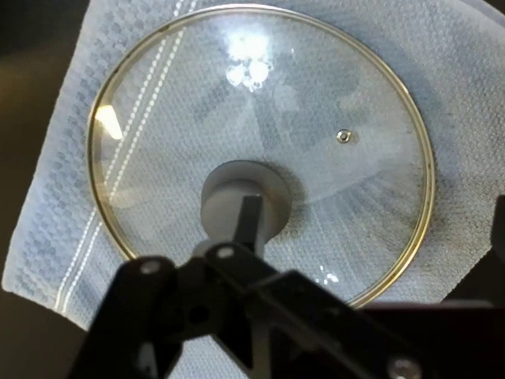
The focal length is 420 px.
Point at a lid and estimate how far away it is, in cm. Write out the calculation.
Pixel: (248, 84)
Edge pixels: (93, 110), (433, 181)
Size in pixels = √((433 − 93)² + (181 − 110)²) = 347 px
Real size ≈ 25.9 cm
Distance from the camera = focal length × real size ÷ size in pixels = 420 × 25.9 ÷ 347 = 31.3 cm
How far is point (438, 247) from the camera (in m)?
0.333
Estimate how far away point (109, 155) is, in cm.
33.5
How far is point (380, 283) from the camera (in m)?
0.348
